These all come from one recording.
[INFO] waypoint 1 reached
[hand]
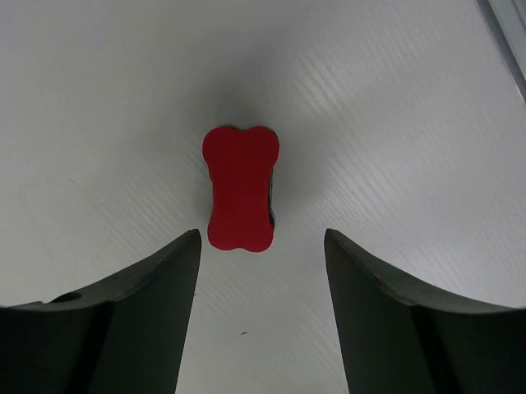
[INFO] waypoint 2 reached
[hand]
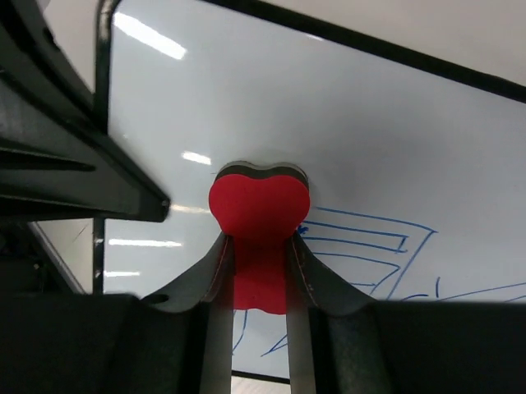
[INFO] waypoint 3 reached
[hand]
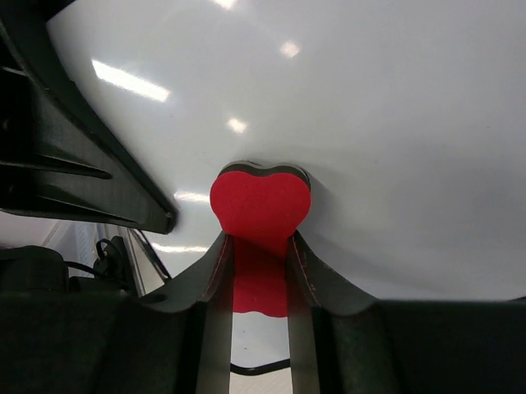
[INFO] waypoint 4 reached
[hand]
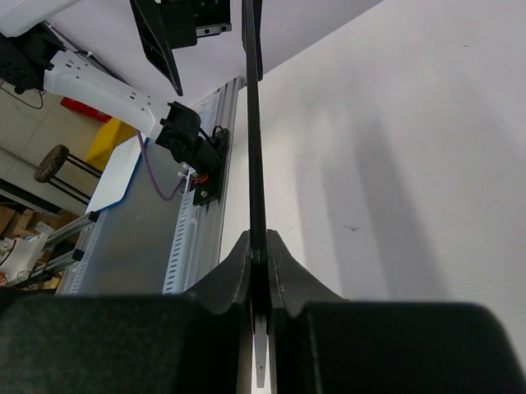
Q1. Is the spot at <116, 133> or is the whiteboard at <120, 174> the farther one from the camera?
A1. spot at <116, 133>

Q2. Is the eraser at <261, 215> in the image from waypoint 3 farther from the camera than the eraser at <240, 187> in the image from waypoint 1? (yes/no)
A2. no

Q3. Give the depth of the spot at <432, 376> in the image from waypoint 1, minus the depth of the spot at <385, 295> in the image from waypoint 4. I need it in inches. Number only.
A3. -11

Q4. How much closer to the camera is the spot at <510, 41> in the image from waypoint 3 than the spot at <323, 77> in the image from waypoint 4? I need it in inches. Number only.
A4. 20

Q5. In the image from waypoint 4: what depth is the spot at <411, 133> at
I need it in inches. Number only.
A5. 17

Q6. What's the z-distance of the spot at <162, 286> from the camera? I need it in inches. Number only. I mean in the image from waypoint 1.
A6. 4

